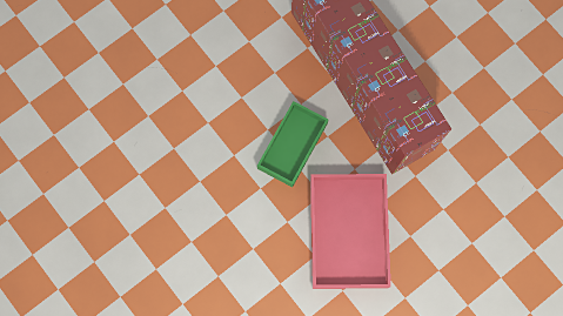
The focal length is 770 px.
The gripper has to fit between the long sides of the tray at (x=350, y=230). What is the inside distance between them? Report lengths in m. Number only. 0.076
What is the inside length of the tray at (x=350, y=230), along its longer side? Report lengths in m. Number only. 0.117
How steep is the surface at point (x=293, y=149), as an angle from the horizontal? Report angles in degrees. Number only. 0
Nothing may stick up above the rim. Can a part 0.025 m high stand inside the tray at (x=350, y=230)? no
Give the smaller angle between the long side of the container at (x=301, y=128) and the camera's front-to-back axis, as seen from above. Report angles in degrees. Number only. 27
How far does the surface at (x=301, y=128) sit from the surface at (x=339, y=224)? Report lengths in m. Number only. 0.117
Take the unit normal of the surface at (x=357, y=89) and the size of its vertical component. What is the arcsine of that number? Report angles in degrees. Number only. 1
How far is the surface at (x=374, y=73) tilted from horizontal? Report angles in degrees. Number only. 0
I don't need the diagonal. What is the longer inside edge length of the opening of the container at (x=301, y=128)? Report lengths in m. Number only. 0.079
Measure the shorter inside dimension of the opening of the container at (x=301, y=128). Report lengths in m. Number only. 0.040
